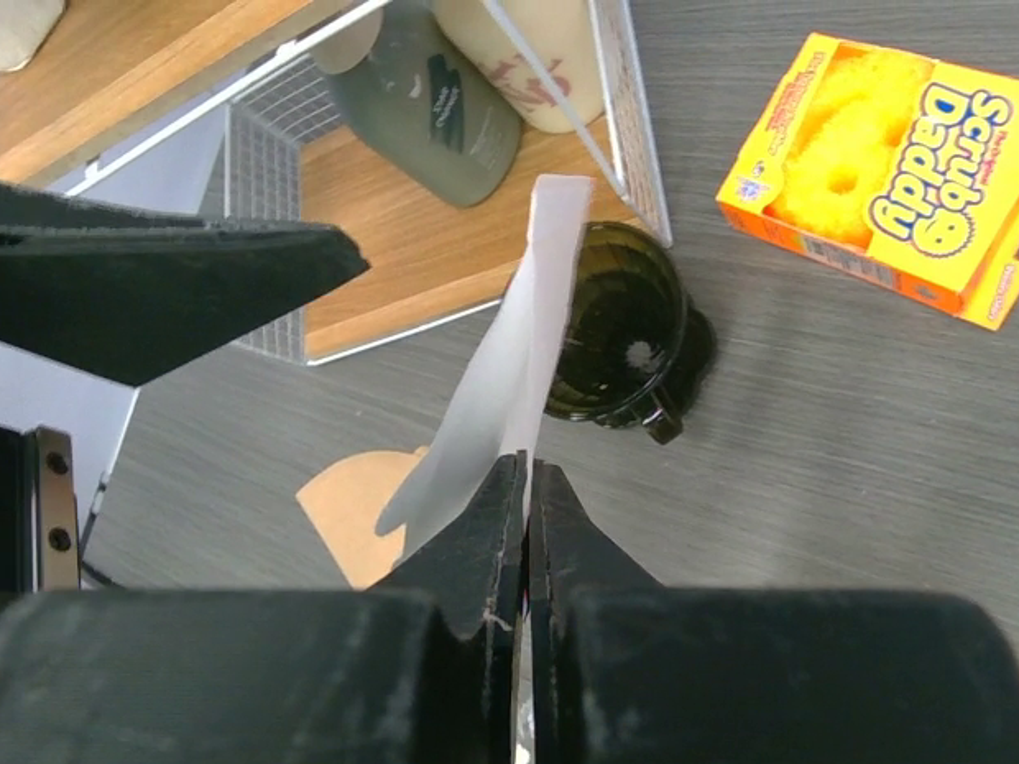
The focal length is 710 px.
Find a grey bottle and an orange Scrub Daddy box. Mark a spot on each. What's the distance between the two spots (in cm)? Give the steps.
Grey bottle: pixel (423, 110), depth ≈ 40.9 cm
Orange Scrub Daddy box: pixel (917, 163), depth ≈ 34.3 cm
Difference in the image plane ≈ 25.7 cm
Depth difference = 40.9 − 34.3 = 6.6 cm
Distance = √(difference in the image plane² + depth difference²) = √(25.7² + 6.6²) = 26.5 cm
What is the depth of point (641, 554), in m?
0.416
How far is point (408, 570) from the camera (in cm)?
8.7
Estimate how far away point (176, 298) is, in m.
0.163
